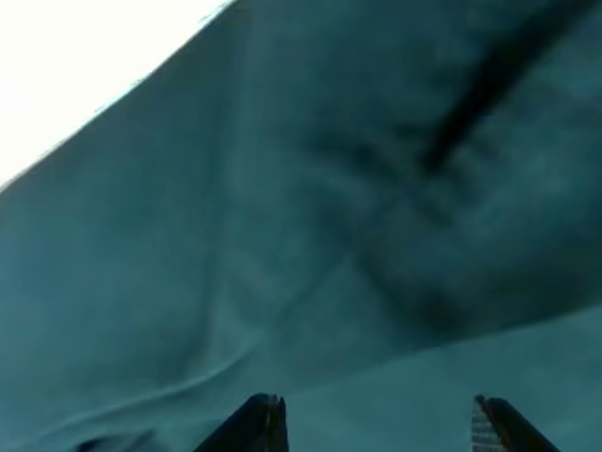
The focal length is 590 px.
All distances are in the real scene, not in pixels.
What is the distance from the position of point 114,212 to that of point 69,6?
5.3cm

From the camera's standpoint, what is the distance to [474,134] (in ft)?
0.35

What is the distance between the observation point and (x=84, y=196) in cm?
16.6

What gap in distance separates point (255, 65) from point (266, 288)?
0.06m

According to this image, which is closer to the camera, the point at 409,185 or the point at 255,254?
the point at 409,185

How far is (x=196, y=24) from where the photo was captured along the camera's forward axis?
123 millimetres

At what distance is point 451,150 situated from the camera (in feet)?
0.36

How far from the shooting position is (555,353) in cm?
12.1

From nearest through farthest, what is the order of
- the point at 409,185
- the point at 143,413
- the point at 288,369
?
the point at 409,185, the point at 288,369, the point at 143,413

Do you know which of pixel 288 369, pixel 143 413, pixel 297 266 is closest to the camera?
pixel 297 266

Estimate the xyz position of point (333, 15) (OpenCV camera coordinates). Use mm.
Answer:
(6, -38, 105)

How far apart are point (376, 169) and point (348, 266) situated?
27 mm

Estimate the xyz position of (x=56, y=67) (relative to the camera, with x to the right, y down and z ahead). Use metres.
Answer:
(-0.058, -0.038, 0.149)

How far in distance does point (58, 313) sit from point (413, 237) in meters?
0.12

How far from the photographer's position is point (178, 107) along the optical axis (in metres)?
0.14

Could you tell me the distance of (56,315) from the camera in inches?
7.73

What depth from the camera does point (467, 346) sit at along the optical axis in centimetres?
13.2

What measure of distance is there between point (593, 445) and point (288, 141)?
0.10 meters

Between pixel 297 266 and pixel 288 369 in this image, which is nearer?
pixel 297 266

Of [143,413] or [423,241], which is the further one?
[143,413]

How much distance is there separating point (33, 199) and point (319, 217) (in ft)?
0.30

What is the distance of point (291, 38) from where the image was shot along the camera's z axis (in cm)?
11.1

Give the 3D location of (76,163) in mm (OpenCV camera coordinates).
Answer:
(-58, -17, 162)
